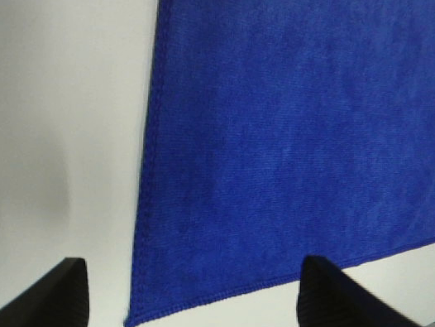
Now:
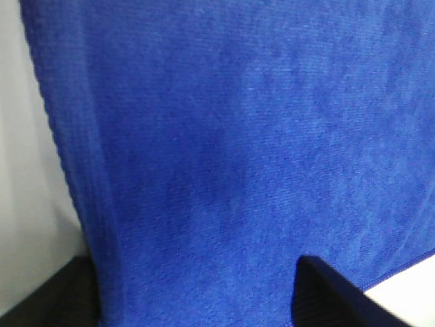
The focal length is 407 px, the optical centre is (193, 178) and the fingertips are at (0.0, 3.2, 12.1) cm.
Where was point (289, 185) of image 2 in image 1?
[323, 148]
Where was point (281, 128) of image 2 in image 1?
[319, 101]
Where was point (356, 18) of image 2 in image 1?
[372, 27]
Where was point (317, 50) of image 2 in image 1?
[345, 46]
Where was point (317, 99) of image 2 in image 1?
[345, 83]
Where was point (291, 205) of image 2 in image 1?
[325, 164]
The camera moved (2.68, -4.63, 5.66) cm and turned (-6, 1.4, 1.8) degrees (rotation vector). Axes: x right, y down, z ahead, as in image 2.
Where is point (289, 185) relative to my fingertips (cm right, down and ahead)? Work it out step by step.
Match in image 1: (323, 148)
Lens distortion: small
Without the rotation = (323, 148) rotated by (6, -1.4, -1.8) degrees = (312, 101)
Parallax in y = 101 - 185 = -84 px
Pixels from centre = 101 - 178 = -77 px
Depth = (focal length · move down - pixels from centre · move ahead) / parallax = (407 · (-4.63) - (-77) · 5.66) / (-84) = (-1884.41 - (-435.82)) / (-84) = -1448.59 / (-84) = 17.2 cm
Right of the camera = (x - centre x) · depth / focal length = (289 - 193) · 17.2 / 407 = 4.1 cm
Down from the camera = (y - centre y) · depth / focal length = (185 - 178) · 17.2 / 407 = 0.3 cm
Offset = (right, down, depth) - fingertips = (4.1, 0.3, 17.2) - (0.0, 3.2, 12.1) = (4.1, -2.9, 5.1) cm
Would closing now pinch that exact spot? no
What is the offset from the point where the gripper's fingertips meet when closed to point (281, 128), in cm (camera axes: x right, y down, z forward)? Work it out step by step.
Match in image 1: (319, 101)
Lens distortion: small
Without the rotation = (319, 101) rotated by (6, -1.4, -1.8) degrees = (308, 53)
Parallax in y = 53 - 128 = -75 px
Pixels from centre = 53 - 178 = -125 px
Depth = (focal length · move down - pixels from centre · move ahead) / parallax = (407 · (-4.63) - (-125) · 5.66) / (-75) = (-1884.41 - (-707.5)) / (-75) = -1176.91 / (-75) = 15.7 cm
Right of the camera = (x - centre x) · depth / focal length = (281 - 193) · 15.7 / 407 = 3.4 cm
Down from the camera = (y - centre y) · depth / focal length = (128 - 178) · 15.7 / 407 = -1.9 cm
Offset = (right, down, depth) - fingertips = (3.4, -1.9, 15.7) - (0.0, 3.2, 12.1) = (3.4, -5.1, 3.6) cm
Would closing now pinch that exact spot? no
